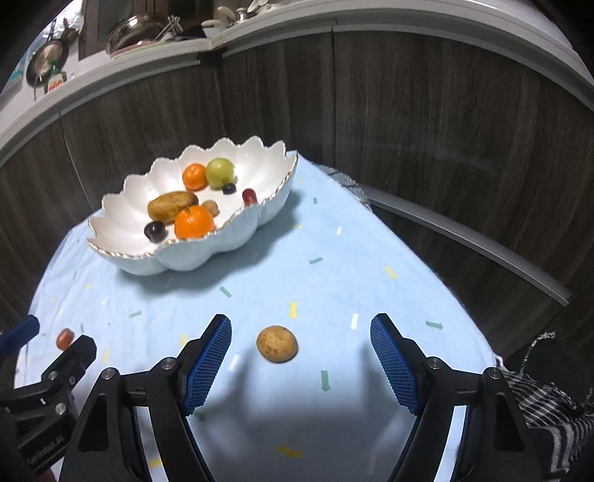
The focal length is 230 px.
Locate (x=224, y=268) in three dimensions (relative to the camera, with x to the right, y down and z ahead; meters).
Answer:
(-0.077, 0.013, 0.224)

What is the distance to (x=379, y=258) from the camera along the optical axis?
215 millimetres

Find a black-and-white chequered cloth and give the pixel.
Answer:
(538, 400)

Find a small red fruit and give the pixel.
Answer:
[64,337]

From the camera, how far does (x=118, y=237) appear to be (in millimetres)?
232

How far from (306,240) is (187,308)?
0.139 m

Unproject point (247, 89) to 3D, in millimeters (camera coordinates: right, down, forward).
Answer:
(-134, -415, 454)

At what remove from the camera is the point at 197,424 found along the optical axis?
0.114 meters

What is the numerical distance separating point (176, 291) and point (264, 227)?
12.5cm

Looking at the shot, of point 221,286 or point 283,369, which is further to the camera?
point 221,286

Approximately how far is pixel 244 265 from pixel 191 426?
158mm

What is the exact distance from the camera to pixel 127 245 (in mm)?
235

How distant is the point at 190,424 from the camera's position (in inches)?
4.43

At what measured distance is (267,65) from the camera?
0.373 m

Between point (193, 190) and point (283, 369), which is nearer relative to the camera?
point (283, 369)

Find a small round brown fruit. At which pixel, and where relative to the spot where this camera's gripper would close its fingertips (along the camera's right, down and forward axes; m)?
(277, 343), offset (-0.016, 0.022, 0.013)

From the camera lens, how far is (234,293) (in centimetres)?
20.0

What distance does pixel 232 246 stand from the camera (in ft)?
0.664

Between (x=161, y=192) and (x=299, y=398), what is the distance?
36.4cm

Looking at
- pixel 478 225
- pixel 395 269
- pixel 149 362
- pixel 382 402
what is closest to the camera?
pixel 382 402
